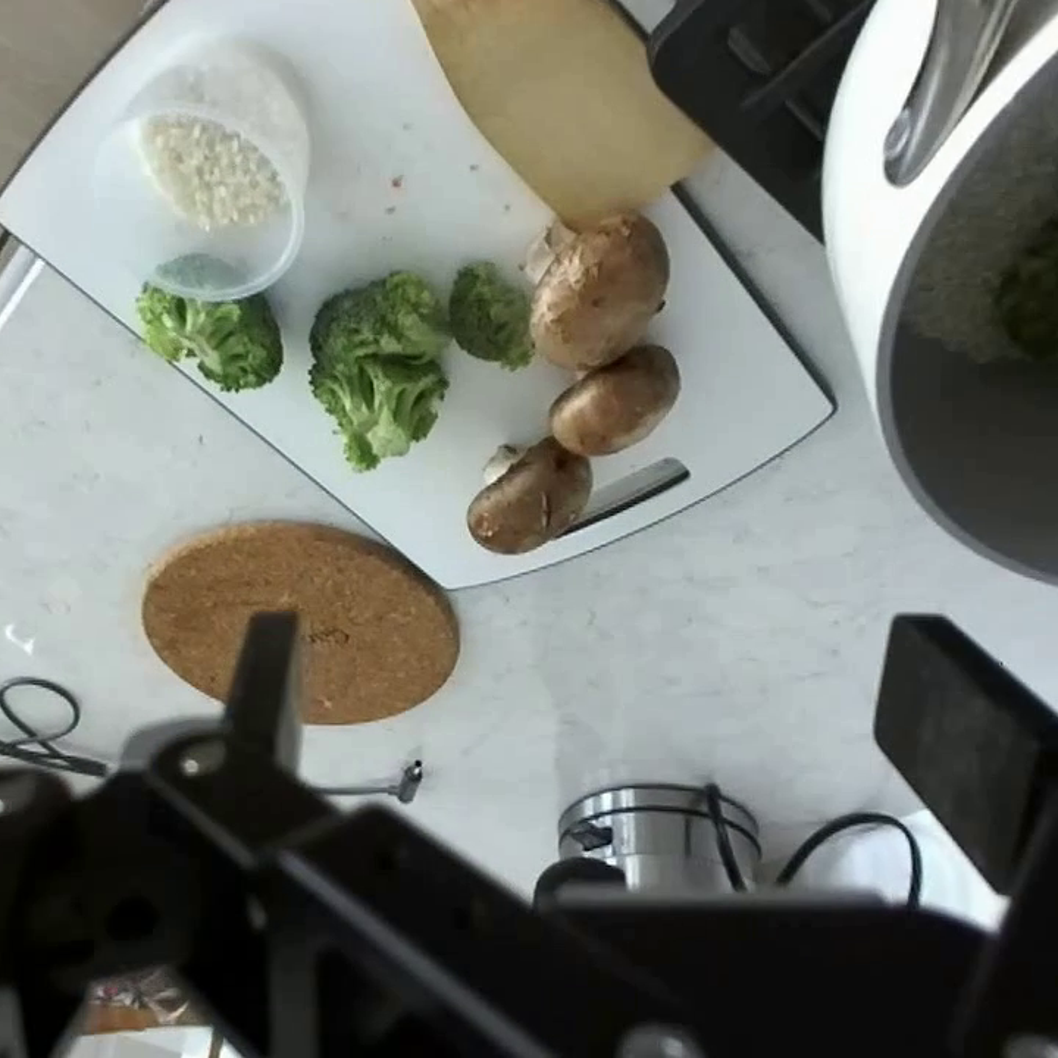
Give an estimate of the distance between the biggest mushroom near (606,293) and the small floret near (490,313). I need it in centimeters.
The distance is about 5.3 cm.
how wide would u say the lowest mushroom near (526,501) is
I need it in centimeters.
Probably around 4.1 cm.
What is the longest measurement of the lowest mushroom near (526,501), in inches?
Looks like 2.3 in.
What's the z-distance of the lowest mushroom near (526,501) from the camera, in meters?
Approximately 0.452 m.
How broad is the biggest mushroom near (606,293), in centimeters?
roughly 4.8 cm
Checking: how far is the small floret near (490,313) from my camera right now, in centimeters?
I'd estimate 40.7 cm.
